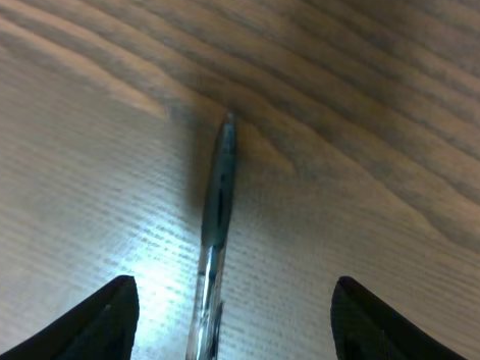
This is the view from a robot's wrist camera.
How should I move, left or right, to get my gripper in line with the dark pen?
=> Left.
Approach-axis distance from fingertips to the dark pen, please.
=> Approx. 4.1 cm.
From the hand camera, give the dark pen's vertical offset from the gripper centerline.
=> Down: 5.2 cm.
